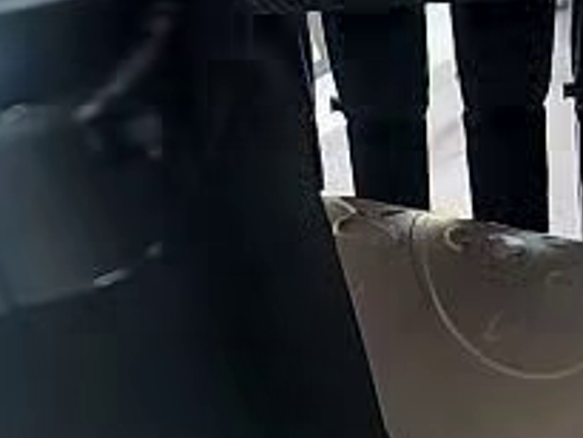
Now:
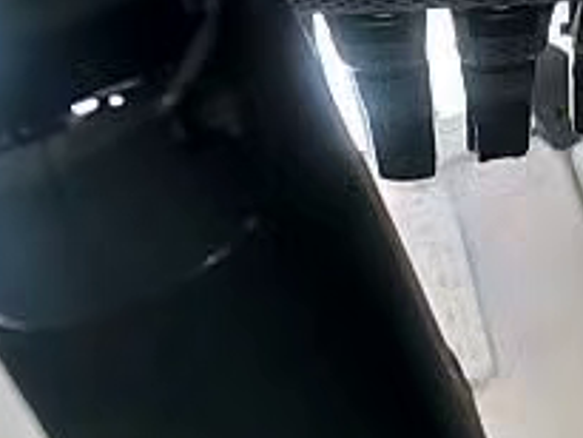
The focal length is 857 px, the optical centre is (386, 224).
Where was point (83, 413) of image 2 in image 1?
on the gripper
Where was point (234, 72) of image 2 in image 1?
on the gripper
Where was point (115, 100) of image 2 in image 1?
moved
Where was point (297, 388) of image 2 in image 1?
on the gripper
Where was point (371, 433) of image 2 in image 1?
on the gripper
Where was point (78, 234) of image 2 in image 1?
on the gripper
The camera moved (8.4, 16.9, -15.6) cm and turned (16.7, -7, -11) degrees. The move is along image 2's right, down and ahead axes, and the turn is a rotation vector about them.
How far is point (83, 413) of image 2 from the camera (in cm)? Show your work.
Match in image 1: it moves with the camera, so can't triangulate
Depth by eye ≈ 6.8 cm
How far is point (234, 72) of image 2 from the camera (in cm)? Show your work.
Match in image 1: it moves with the camera, so can't triangulate
Depth by eye ≈ 6.3 cm
